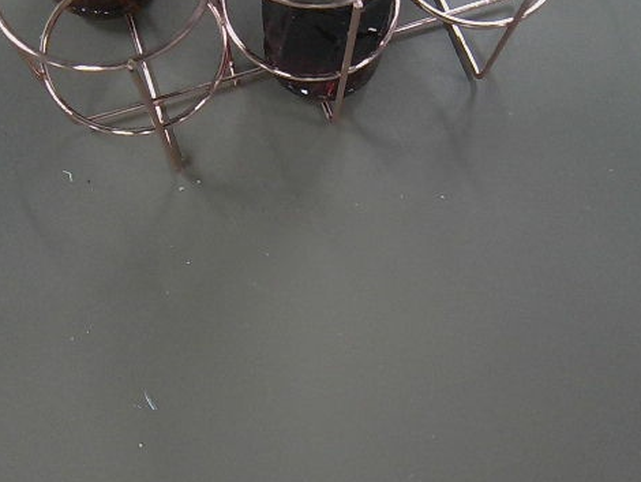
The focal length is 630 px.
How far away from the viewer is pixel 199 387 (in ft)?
1.040

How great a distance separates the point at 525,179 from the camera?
0.354 metres

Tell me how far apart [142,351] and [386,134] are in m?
0.176

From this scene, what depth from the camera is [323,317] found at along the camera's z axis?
0.329 meters

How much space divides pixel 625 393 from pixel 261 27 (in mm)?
280

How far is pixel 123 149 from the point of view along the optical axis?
34.5 centimetres

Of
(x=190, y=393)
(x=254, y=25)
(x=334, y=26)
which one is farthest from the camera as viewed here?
(x=254, y=25)

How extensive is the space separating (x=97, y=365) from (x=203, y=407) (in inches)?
2.28

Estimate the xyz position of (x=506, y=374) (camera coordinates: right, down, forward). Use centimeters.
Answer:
(9.5, 6.8, 32.7)

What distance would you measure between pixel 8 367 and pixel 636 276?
1.079 feet

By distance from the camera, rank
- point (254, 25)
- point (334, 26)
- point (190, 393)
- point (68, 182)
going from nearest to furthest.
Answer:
point (334, 26), point (190, 393), point (68, 182), point (254, 25)

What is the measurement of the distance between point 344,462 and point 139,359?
0.114 metres

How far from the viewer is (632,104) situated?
0.369 meters

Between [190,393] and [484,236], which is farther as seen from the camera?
[484,236]

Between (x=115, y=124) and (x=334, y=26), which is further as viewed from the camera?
(x=115, y=124)

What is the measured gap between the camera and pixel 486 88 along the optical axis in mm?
367

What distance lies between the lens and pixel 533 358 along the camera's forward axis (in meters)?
0.330

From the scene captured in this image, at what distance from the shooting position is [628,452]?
0.321 meters

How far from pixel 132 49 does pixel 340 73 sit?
134mm

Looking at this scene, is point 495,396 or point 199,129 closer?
point 495,396

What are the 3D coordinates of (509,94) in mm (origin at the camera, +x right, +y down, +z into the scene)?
(108, -84, 366)

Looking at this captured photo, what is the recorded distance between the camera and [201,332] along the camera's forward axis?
12.74 inches

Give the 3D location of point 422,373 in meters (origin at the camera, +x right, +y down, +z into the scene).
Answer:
(0.052, 0.067, 0.325)
